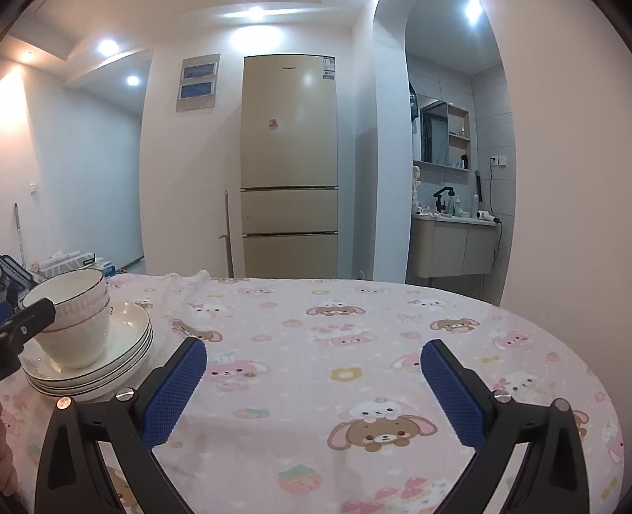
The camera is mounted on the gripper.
The image puts the spot at pixel x=357, y=63 at a depth of 5 ft.
In this image, the spot at pixel x=345, y=202 is behind the spot at pixel x=134, y=360 by roughly 5 ft.
The spot at pixel x=110, y=134 lies at roughly 7 ft from the camera.
Of the spot at pixel x=237, y=164 and the spot at pixel x=251, y=355, the camera is closer to the spot at pixel x=251, y=355.
The actual distance between the spot at pixel x=251, y=355 and the spot at pixel x=357, y=63 is close to 7 ft.
The distance from the spot at pixel x=110, y=134 to the spot at pixel x=299, y=432 is 13 ft.
